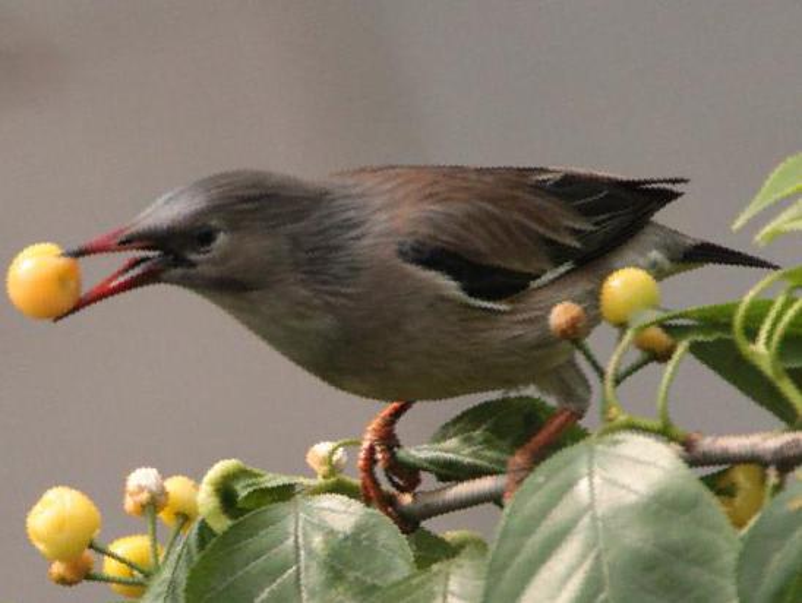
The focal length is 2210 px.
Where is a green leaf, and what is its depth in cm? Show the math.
Location: (483, 439)
Endpoints: (406, 464), (581, 428)
Size in pixels = √((581 − 406)² + (464 − 428)²) = 179 px
Real size ≈ 5.2 cm
Depth = focal length × real size / size in pixels = 2210 × 5.2 / 179 = 64.2 cm
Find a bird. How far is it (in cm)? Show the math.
Location: (407, 277)
Endpoints: (68, 253), (770, 265)
Size in pixels = √((770 − 68)² + (265 − 253)²) = 702 px
Real size ≈ 23.7 cm
Depth = focal length × real size / size in pixels = 2210 × 23.7 / 702 = 74.6 cm
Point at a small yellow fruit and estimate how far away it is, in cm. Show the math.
Location: (43, 281)
Endpoints: (22, 251), (65, 312)
Size in pixels = √((65 − 22)² + (312 − 251)²) = 75 px
Real size ≈ 2.1 cm
Depth = focal length × real size / size in pixels = 2210 × 2.1 / 75 = 61.9 cm
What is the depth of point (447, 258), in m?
0.76
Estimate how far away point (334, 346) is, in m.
0.72
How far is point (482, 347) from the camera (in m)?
0.76
